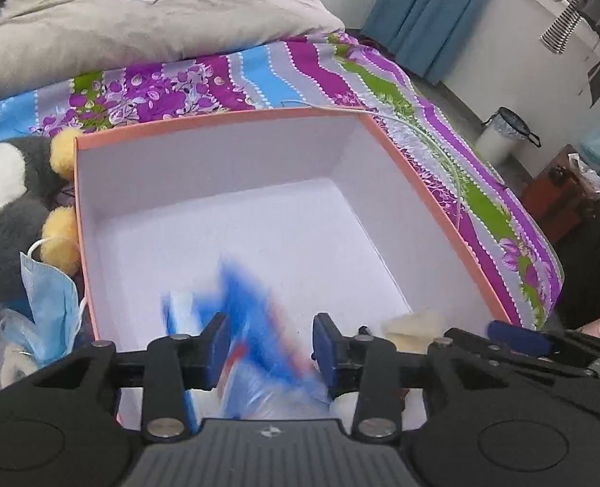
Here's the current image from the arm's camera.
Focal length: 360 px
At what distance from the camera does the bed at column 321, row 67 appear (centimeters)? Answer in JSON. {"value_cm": 63.2}
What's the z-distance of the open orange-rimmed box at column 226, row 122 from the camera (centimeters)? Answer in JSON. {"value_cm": 32.0}
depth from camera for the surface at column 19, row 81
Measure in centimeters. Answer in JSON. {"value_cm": 33.9}
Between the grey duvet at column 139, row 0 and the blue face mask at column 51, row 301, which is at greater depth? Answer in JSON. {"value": "grey duvet"}
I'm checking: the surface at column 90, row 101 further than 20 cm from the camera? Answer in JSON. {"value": true}
